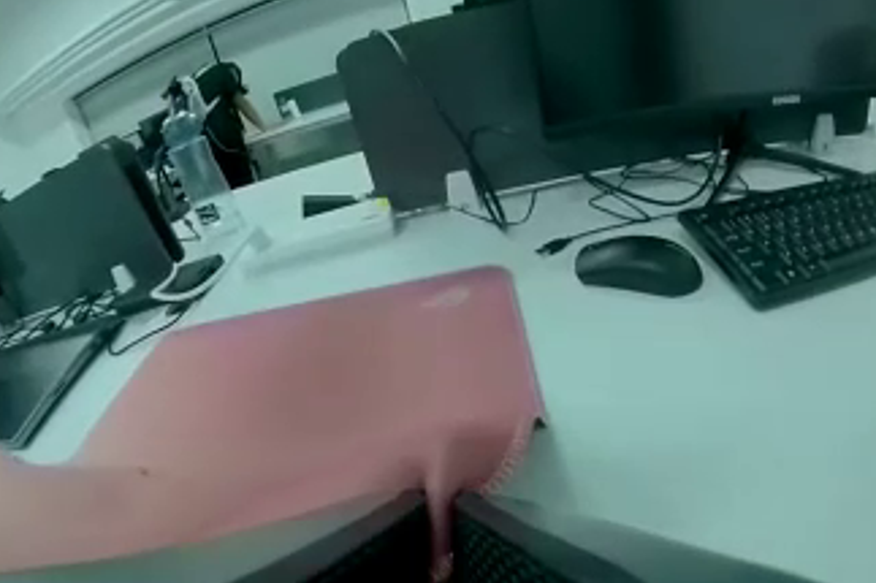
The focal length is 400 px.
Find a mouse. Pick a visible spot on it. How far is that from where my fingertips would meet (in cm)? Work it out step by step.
Where the fingertips would meet: at (415, 479), depth ~ 10.7 cm
Mouse: at (635, 267), depth ~ 32.2 cm
Ahead = object depth - fingertip depth = 32.2 - 10.7 = 21.5 cm
Right of the fingertips ~ 17.2 cm
Down from the fingertips ~ -7.2 cm
Total distance = sqrt(ahead**2 + right**2 + down**2) = sqrt(21.5**2 + 17.2**2 + (-7.2)**2) = 28.5 cm
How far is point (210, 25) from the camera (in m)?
3.057
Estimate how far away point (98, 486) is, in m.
0.267
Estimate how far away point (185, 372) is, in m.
0.383
